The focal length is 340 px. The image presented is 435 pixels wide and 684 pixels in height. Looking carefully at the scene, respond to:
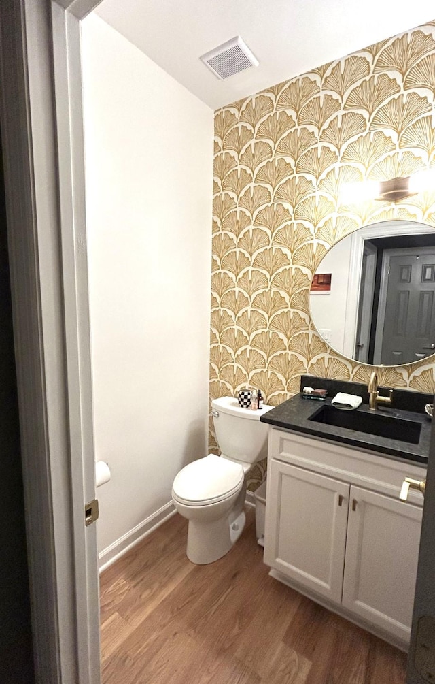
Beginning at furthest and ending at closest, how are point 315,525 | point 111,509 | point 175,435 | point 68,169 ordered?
point 175,435
point 111,509
point 315,525
point 68,169

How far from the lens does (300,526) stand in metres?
1.59

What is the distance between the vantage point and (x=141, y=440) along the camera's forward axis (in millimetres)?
1984

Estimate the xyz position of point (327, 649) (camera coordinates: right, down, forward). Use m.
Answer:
(0.46, 1.28, 1.41)

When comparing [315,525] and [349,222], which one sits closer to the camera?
[315,525]

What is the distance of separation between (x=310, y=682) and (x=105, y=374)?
153 cm

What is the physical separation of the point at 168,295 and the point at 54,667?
5.43ft

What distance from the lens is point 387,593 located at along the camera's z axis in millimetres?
1376

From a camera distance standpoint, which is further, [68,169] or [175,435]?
[175,435]

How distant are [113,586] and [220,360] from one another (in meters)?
1.44

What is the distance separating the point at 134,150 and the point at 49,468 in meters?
1.63

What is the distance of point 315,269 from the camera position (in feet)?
6.46

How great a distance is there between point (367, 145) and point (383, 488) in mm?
1660

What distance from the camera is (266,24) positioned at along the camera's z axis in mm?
1557

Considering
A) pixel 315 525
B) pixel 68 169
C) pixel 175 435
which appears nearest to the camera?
pixel 68 169

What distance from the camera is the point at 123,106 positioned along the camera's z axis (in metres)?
1.67

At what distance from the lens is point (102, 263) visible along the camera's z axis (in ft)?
5.42

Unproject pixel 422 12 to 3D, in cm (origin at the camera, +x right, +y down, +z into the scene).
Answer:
(90, -145, 148)

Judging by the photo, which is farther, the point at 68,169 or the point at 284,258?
the point at 284,258

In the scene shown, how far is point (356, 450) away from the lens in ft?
4.63

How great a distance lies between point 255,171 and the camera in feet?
7.03

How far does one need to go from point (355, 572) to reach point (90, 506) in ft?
4.05

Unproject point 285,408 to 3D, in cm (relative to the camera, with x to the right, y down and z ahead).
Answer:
(36, 35, 178)
